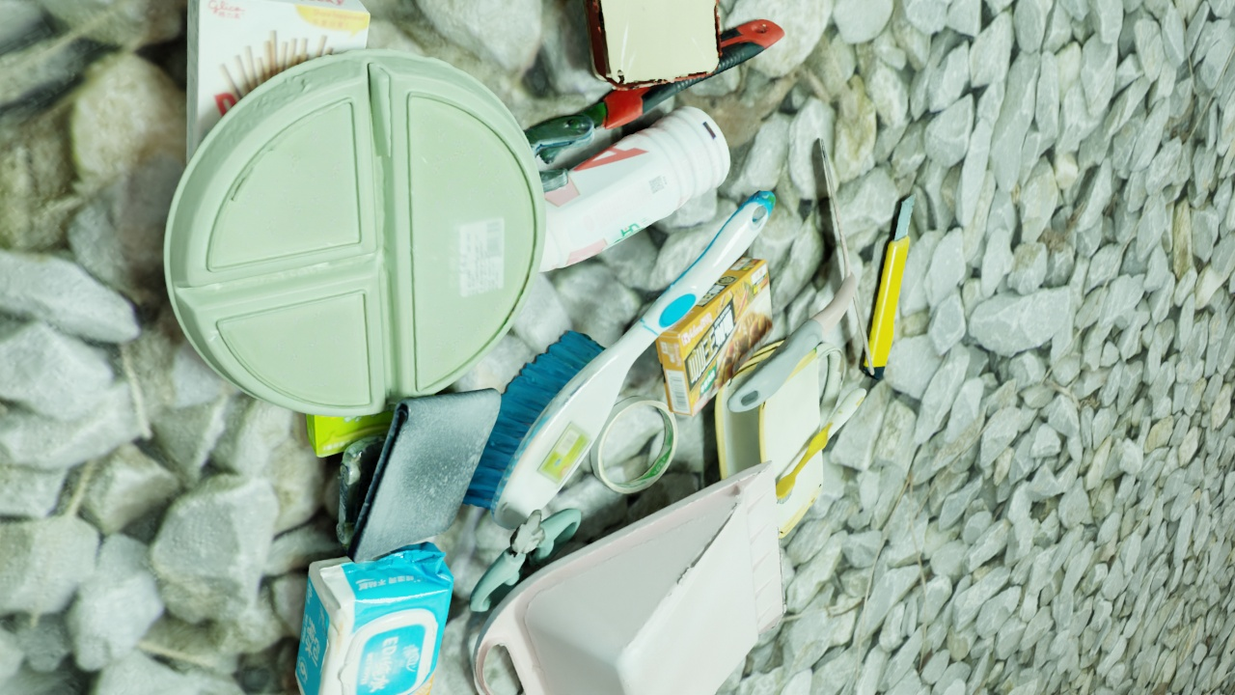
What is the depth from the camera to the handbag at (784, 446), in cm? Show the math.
Edge pixels: (829, 343), (782, 537)
Actual size parallel to the image plane ~ 19.2 cm
Apparent size = sqrt((829 - 782)**2 + (537 - 343)**2) = 200 px
Focal length ~ 890 px
Distance = focal length * actual size / apparent size = 890 * 19.2 / 200 = 85.4 cm
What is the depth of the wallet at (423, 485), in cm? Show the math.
Edge pixels: (497, 391), (353, 560)
Actual size parallel to the image plane ~ 15.1 cm
Apparent size = sqrt((497 - 353)**2 + (560 - 391)**2) = 222 px
Distance = focal length * actual size / apparent size = 890 * 15.1 / 222 = 60.5 cm
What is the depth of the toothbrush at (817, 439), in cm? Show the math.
Edge pixels: (862, 388), (776, 497)
Actual size parallel to the image plane ~ 13.0 cm
Apparent size = sqrt((862 - 776)**2 + (497 - 388)**2) = 139 px
Distance = focal length * actual size / apparent size = 890 * 13.0 / 139 = 83.2 cm
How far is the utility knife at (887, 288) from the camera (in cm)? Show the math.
Edge pixels: (908, 196), (872, 377)
Actual size parallel to the image plane ~ 18.9 cm
Apparent size = sqrt((908 - 872)**2 + (377 - 196)**2) = 185 px
Distance = focal length * actual size / apparent size = 890 * 18.9 / 185 = 90.9 cm
